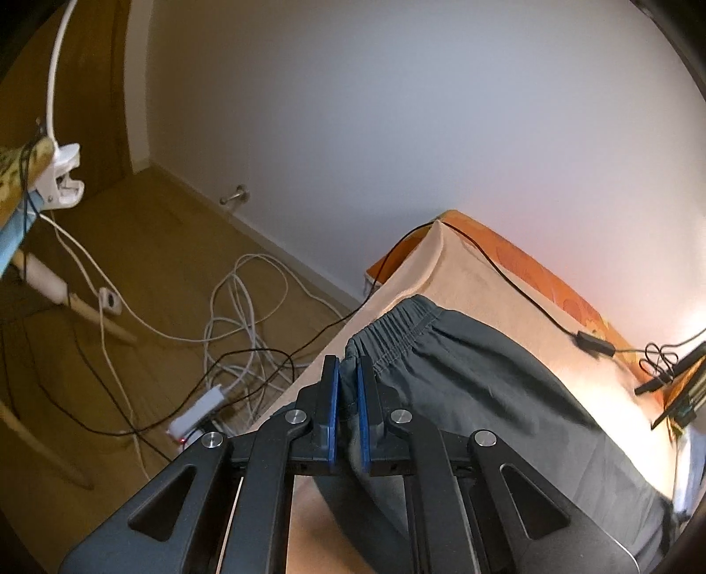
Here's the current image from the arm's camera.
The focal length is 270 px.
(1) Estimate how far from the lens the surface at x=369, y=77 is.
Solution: around 11.5 inches
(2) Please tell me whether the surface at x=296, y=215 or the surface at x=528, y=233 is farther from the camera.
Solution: the surface at x=296, y=215
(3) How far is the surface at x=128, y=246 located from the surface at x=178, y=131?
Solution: around 15.1 inches
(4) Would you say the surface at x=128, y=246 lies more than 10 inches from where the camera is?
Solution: yes
